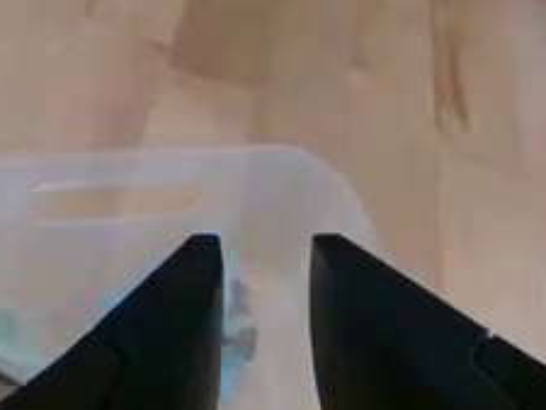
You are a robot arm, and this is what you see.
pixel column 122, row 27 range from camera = 387mm.
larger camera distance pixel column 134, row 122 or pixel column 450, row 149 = Pixel column 450, row 149.
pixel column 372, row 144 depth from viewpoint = 395mm.
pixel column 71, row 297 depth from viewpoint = 273mm.
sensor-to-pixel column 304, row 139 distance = 383mm.
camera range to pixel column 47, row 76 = 353mm.
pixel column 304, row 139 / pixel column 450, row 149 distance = 80mm.
